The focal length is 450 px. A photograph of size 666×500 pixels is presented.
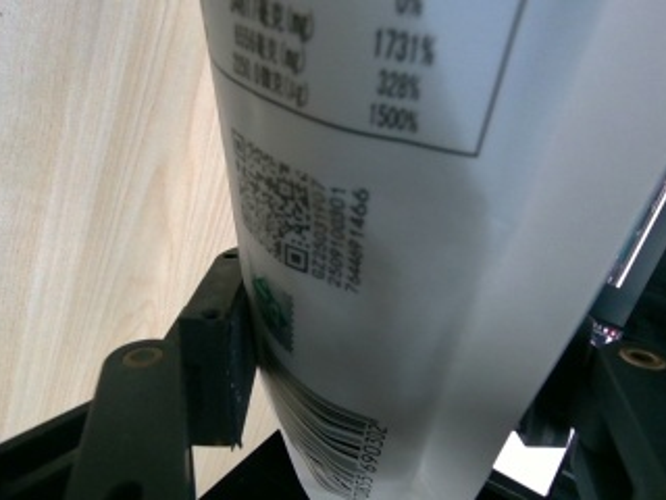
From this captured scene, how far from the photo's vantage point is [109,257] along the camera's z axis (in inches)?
7.94

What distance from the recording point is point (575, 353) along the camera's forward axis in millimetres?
78

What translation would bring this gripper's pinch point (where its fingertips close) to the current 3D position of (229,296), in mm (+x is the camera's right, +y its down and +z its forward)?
(-25, 2, -31)

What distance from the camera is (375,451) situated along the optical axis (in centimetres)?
8.1

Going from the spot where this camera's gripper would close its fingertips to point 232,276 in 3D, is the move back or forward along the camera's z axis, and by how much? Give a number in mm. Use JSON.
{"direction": "back", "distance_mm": 24}

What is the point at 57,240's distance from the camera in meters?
0.176

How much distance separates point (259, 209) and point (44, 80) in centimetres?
13.3

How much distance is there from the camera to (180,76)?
7.88 inches

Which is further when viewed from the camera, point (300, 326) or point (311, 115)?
point (300, 326)

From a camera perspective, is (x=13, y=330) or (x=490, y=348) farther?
(x=13, y=330)

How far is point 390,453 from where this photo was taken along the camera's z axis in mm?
81

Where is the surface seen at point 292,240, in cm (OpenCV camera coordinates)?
(-0.6, -0.1, 6.2)

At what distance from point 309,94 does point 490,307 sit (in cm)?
3.6

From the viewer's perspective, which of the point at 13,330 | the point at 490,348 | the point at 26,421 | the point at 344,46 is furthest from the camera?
the point at 26,421

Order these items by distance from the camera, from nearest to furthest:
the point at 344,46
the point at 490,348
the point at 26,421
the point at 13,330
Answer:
the point at 344,46, the point at 490,348, the point at 13,330, the point at 26,421

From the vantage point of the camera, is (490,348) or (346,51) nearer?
(346,51)

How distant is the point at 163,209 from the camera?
0.221 metres

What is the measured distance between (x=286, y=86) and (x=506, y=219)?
0.029m

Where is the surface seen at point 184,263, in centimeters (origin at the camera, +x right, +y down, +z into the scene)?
(-8.4, 0.8, 25.2)

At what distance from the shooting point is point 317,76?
0.153 ft

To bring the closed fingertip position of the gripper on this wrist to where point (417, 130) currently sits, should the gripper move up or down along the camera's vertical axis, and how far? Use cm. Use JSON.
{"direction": "up", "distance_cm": 1.9}

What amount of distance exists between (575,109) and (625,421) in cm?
4.4

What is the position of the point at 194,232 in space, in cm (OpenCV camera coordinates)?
(-7.7, -1.0, 25.0)

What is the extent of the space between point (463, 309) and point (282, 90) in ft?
0.119

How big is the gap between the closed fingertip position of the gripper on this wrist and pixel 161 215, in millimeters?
144

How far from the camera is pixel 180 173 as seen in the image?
22.3 centimetres

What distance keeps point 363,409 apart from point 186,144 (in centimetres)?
18.1
